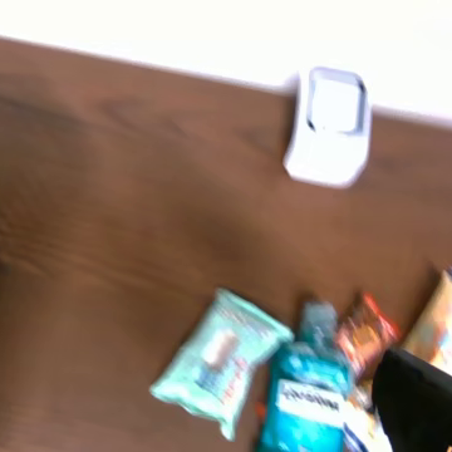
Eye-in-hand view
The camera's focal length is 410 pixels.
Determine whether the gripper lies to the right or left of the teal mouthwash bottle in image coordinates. left
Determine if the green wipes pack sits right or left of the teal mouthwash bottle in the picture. left
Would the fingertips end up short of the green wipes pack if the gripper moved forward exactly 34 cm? No.
